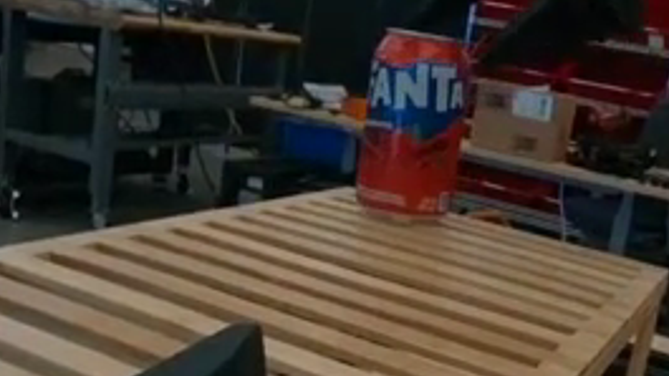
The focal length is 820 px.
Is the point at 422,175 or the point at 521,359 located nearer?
the point at 521,359

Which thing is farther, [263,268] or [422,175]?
[422,175]

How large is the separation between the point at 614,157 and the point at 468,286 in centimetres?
271.1

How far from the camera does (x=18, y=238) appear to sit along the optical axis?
368.6 centimetres

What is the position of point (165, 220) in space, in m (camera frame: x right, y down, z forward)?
(-0.090, 0.019, 0.474)

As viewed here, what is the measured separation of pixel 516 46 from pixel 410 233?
0.450 ft

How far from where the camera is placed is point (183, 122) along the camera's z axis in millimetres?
3996

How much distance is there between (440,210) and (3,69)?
11.940 ft

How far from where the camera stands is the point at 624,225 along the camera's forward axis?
9.977ft

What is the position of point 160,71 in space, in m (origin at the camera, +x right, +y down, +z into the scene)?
(-0.775, -0.529, 3.996)

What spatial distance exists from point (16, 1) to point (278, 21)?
133.6 centimetres

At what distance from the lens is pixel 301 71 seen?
4.585 metres

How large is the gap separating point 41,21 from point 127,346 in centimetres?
385.7

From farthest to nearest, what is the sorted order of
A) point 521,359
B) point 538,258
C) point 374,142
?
point 374,142
point 538,258
point 521,359

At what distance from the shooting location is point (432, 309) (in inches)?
15.00

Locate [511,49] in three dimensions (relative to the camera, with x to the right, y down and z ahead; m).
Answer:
(0.114, -0.089, 0.517)

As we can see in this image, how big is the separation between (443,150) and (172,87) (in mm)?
3407

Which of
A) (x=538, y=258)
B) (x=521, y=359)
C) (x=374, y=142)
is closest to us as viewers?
(x=521, y=359)

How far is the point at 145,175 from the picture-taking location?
165.72 inches

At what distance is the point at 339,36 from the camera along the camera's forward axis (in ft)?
14.842

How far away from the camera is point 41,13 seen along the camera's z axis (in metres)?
3.733

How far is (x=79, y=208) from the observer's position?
13.539 feet
